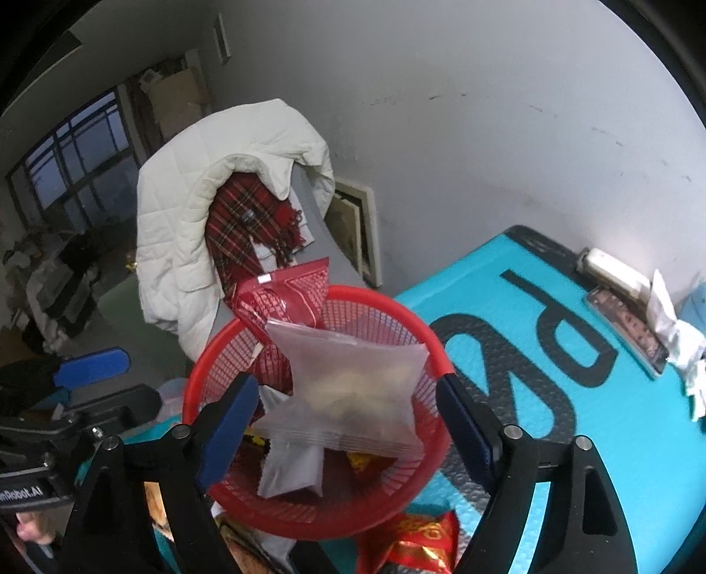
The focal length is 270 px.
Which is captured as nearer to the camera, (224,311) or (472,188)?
(472,188)

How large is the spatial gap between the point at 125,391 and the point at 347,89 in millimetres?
765

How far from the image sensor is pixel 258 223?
62.7 cm

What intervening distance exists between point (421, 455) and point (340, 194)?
0.842 metres

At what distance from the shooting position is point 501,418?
0.171m

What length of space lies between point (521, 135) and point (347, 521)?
489mm

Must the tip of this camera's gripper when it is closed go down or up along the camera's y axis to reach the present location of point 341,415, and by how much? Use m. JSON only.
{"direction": "down", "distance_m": 0.023}

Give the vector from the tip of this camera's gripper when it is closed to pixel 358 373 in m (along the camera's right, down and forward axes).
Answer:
(0.005, 0.003, 0.015)

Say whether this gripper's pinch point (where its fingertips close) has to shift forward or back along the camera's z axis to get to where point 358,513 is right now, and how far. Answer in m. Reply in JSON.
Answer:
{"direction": "back", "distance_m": 0.025}

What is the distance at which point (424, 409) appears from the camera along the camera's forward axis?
14.7 centimetres

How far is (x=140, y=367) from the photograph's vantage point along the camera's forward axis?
2.680ft

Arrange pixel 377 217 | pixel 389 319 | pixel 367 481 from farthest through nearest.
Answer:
pixel 377 217 → pixel 389 319 → pixel 367 481

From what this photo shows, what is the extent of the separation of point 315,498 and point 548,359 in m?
0.224

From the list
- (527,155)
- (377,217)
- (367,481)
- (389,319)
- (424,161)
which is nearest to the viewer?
(367,481)

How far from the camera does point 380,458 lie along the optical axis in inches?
6.12

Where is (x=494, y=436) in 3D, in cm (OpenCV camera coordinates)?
(4.4, 4.1, 6.6)

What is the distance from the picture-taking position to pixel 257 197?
0.598 metres

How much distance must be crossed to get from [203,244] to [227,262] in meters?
0.083

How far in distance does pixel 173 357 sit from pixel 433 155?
41.97 inches

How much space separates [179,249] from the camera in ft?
1.731

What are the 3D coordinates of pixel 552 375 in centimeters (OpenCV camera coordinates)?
(18.0, 6.5, 18.4)

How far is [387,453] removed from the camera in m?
0.128

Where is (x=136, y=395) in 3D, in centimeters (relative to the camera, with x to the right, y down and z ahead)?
(-9.7, 4.3, 9.2)

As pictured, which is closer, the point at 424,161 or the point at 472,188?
the point at 472,188

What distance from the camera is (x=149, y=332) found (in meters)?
0.769

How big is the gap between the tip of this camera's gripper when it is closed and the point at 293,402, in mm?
35
